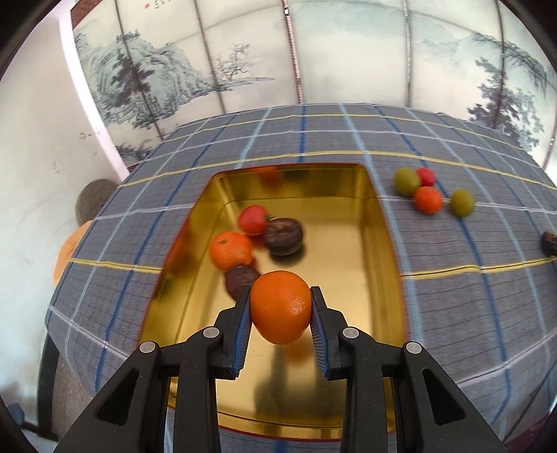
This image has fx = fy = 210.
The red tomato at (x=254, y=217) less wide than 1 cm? Nope
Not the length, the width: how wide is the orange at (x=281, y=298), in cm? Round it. Around 3 cm
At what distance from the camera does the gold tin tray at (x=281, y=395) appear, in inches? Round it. Around 5 in
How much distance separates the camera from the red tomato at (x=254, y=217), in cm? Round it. Around 21 cm
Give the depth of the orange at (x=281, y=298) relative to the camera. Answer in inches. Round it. Around 4 in
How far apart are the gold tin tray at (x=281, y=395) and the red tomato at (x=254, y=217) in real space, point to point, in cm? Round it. Around 16 cm
